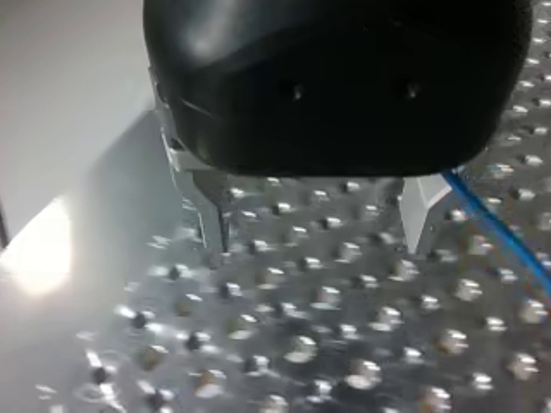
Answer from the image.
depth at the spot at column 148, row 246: 187 mm
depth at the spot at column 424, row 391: 147 mm
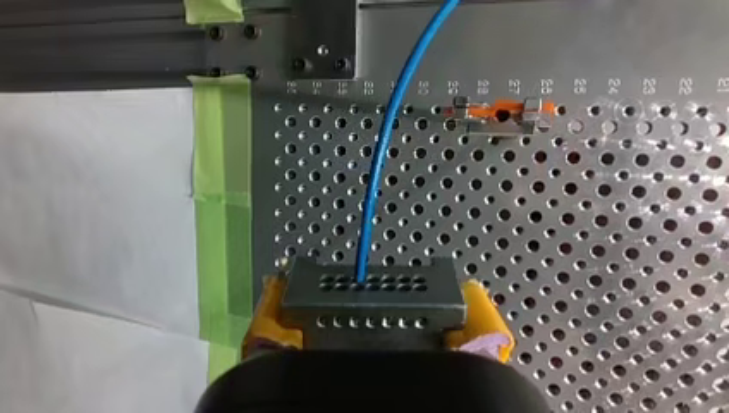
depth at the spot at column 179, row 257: 437 mm
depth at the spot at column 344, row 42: 364 mm
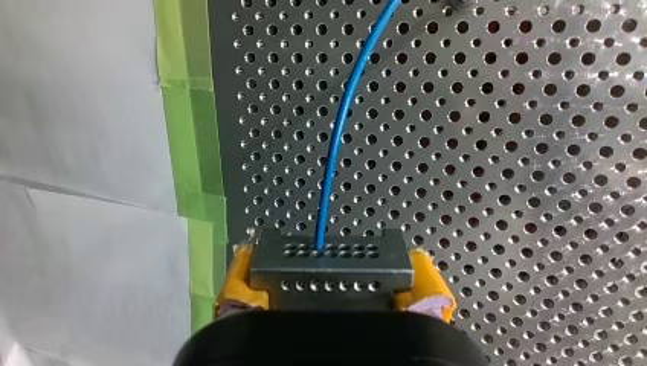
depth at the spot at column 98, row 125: 433 mm
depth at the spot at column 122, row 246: 474 mm
